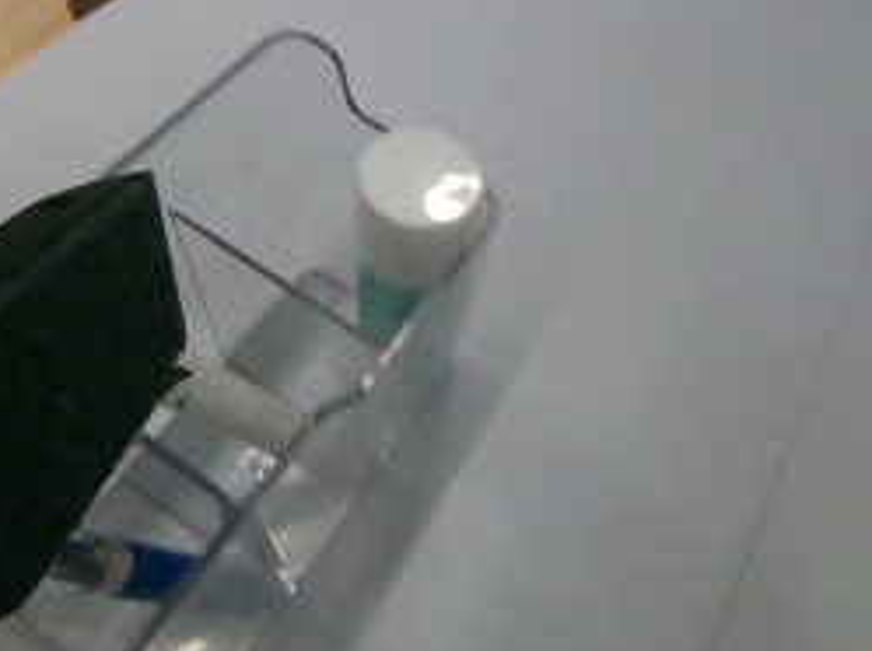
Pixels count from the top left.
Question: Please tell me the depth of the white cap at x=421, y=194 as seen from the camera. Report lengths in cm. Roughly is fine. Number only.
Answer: 16

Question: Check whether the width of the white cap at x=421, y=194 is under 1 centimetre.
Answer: No

